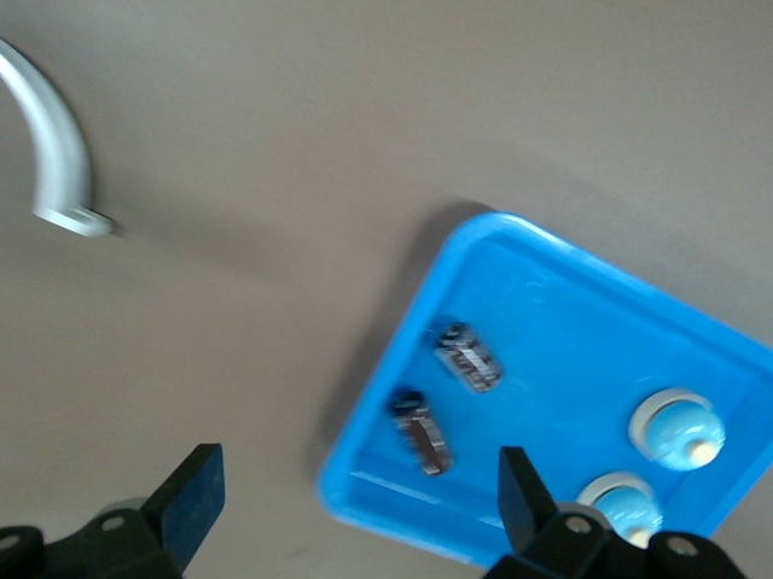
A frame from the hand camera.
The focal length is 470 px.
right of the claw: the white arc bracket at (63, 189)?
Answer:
nope
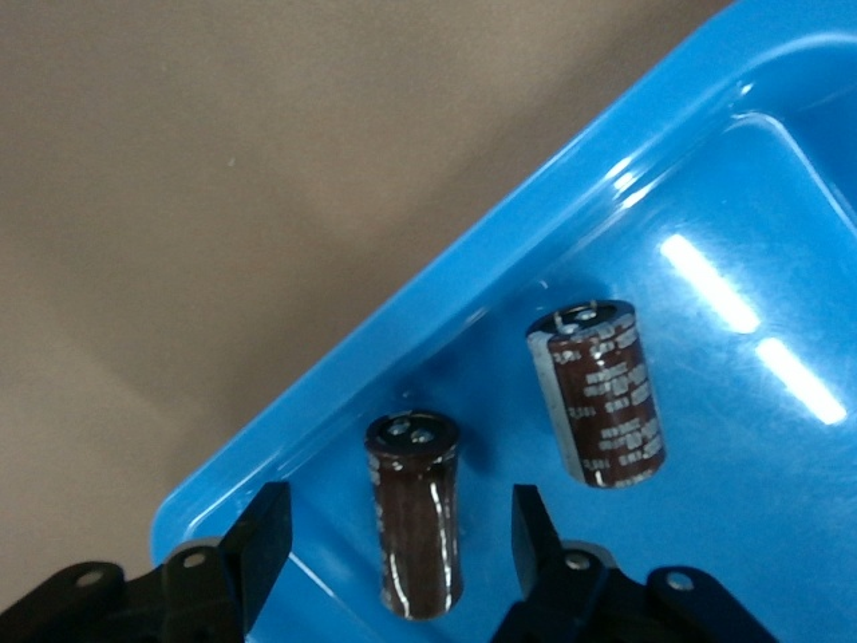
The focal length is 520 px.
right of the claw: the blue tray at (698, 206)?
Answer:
yep
